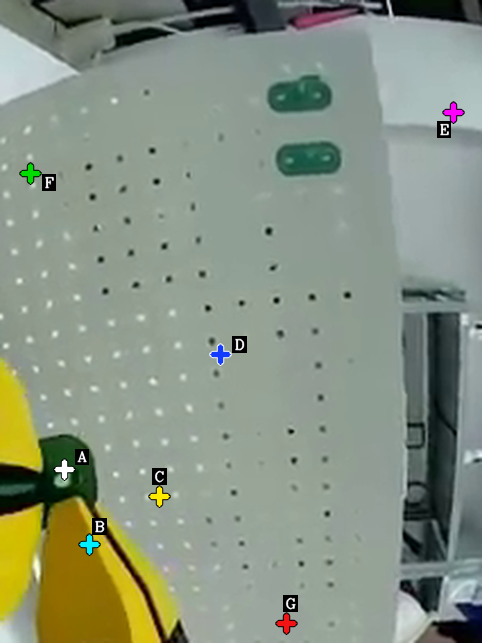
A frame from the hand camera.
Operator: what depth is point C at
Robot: Depth: 38.8 cm.
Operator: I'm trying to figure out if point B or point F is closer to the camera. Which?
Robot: point B
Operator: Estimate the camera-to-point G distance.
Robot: Looks like 39.3 cm.
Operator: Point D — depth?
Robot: Somewhere near 36.4 cm.
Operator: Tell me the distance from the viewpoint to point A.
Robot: Estimated at 11.9 cm.
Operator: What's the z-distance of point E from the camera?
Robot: Roughly 225.5 cm from the viewpoint.
